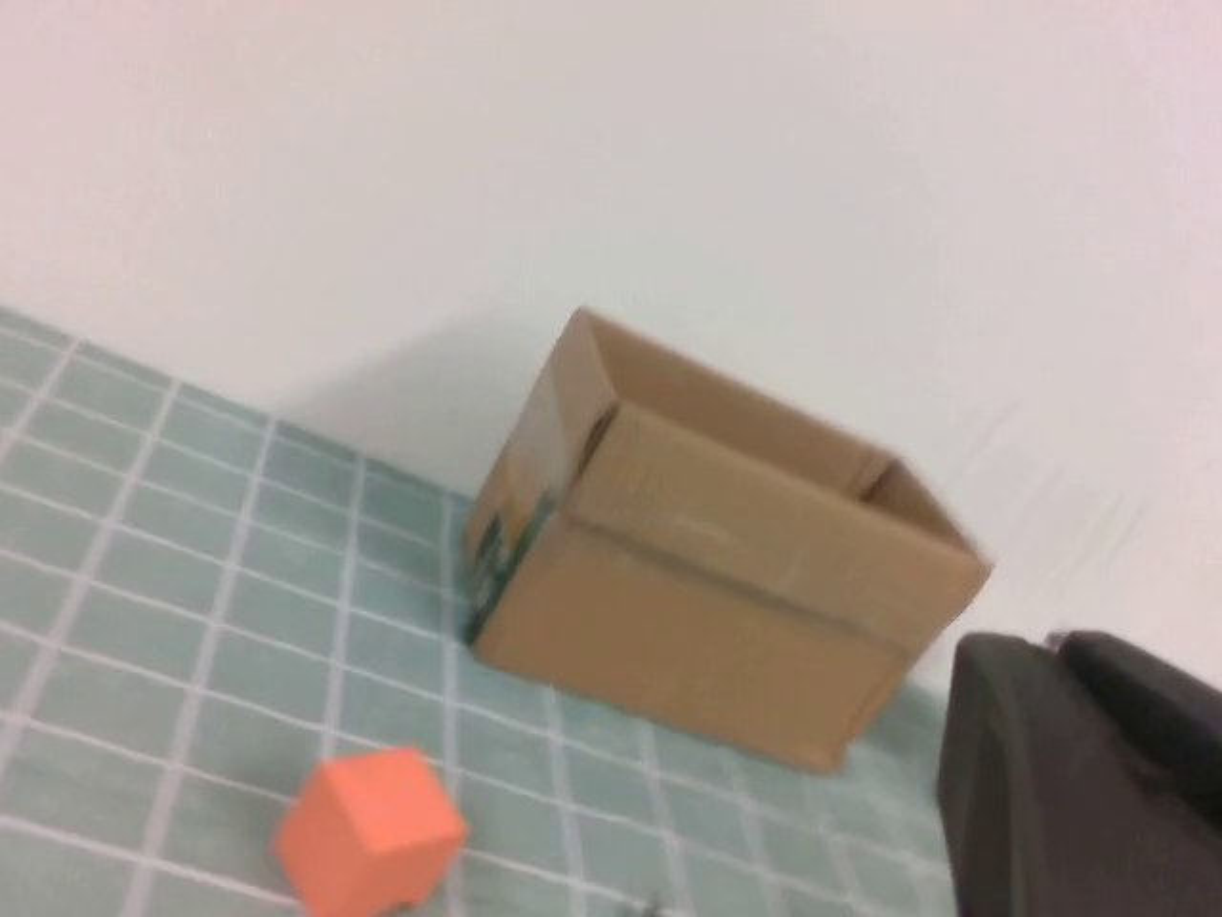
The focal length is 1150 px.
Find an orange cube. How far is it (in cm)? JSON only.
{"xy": [371, 833], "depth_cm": 33.1}
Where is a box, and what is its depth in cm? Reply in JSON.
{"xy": [707, 574], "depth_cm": 49.3}
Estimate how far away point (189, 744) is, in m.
0.376
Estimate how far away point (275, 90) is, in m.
0.534
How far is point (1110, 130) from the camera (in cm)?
58.6
